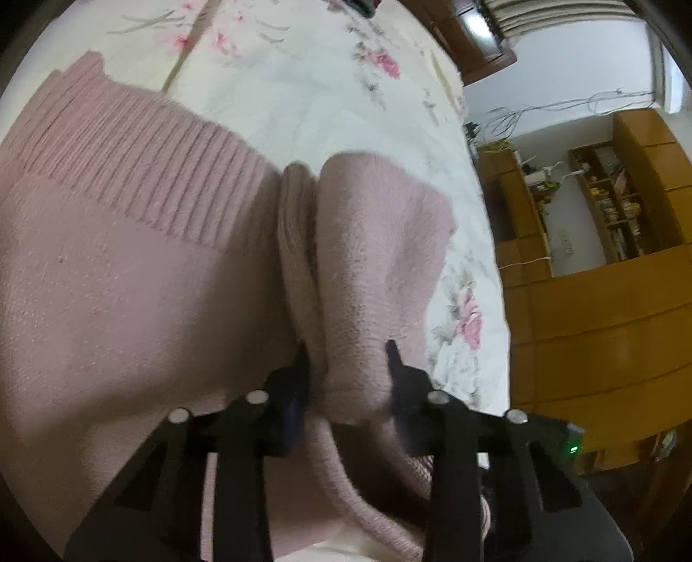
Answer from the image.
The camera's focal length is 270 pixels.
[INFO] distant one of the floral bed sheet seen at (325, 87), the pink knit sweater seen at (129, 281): the floral bed sheet
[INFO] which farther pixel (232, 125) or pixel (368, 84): pixel (368, 84)
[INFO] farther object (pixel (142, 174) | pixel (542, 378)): pixel (542, 378)
